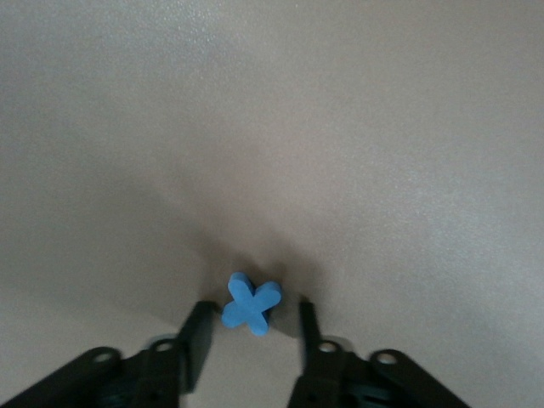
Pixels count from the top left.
When pixel column 418, row 388 and pixel column 206, row 310 are compared by camera distance, the farther is pixel column 206, row 310.
The camera is separated from pixel column 245, row 382 by 16 centimeters.
Along the camera's viewing axis, pixel column 85, row 25 is 13 centimeters out.
Measured from the camera, the farther of pixel column 363, row 262 and pixel column 105, row 395 is pixel column 363, row 262.
In this image, the depth of pixel column 96, row 76 is roughly 13 centimeters.
The distance from pixel column 245, row 382 to pixel column 363, row 262 is 8 centimeters.
